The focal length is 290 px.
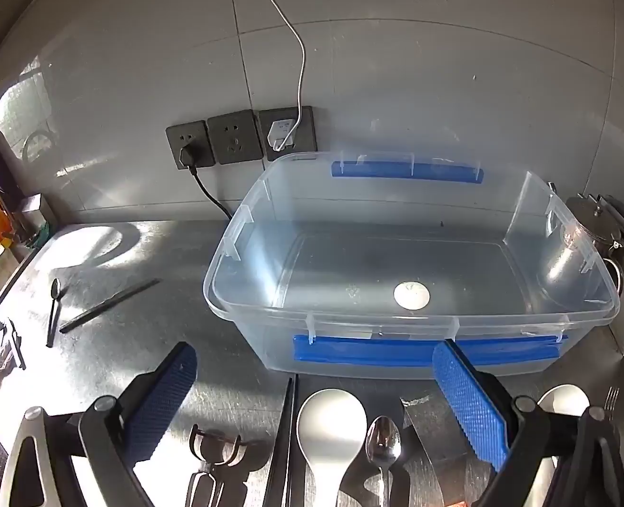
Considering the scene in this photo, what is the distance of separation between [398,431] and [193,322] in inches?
12.02

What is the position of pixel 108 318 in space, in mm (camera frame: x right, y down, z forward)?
(-346, 107, 403)

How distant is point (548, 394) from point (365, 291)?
0.292 metres

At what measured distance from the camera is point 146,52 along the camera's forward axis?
0.371 metres

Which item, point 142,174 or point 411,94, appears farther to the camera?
point 142,174

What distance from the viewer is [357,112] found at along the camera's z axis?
0.407 meters

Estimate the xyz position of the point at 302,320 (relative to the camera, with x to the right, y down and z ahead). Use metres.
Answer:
(-0.007, 0.051, 0.219)

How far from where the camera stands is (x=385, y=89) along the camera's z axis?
37.4 centimetres

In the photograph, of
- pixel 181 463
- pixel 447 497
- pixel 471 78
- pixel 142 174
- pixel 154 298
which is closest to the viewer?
pixel 447 497

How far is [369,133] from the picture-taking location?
42.3cm

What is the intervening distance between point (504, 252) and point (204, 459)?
21.07 inches

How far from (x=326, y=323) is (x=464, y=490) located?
227mm

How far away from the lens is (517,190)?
39.7cm

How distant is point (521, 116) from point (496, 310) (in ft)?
0.983

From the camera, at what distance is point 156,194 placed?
58.1 centimetres

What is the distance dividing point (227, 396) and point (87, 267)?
0.483 metres

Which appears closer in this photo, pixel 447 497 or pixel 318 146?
pixel 447 497

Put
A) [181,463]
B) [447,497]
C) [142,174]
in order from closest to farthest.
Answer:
[447,497]
[181,463]
[142,174]

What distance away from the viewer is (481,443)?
2.45 inches

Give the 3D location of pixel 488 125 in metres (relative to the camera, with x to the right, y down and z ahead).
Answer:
(0.268, -0.200, 0.360)

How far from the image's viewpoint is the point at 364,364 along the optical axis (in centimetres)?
21.7

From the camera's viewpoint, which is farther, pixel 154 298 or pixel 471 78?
pixel 154 298

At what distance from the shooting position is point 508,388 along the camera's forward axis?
25.9 centimetres
